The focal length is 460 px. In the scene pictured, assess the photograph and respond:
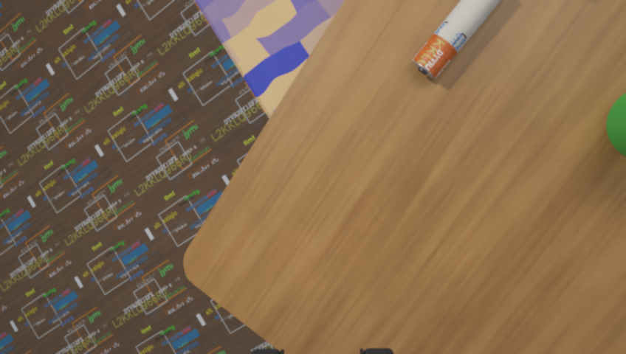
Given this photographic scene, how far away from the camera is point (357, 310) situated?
0.241m

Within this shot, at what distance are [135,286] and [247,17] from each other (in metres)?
1.203

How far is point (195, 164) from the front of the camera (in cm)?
122.5

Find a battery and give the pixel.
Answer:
[452, 35]

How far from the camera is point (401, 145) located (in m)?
0.231

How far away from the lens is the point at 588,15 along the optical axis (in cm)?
21.0

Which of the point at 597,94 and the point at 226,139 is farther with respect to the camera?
the point at 226,139

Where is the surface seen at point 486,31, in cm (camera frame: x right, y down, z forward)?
(8.2, -6.9, 21.9)

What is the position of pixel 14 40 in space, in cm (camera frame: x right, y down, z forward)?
(-85.3, -38.9, 131.9)

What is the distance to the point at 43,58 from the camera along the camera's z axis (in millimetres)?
1302

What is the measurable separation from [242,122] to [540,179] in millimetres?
1023

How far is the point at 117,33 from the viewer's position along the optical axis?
124.9cm

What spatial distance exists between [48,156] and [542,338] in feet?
4.609

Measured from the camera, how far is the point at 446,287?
231mm

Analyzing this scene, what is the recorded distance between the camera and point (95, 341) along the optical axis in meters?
1.326

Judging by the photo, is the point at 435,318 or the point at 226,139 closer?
the point at 435,318

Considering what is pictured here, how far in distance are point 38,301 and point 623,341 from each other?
4.977 ft

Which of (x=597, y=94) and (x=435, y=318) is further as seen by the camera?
(x=435, y=318)
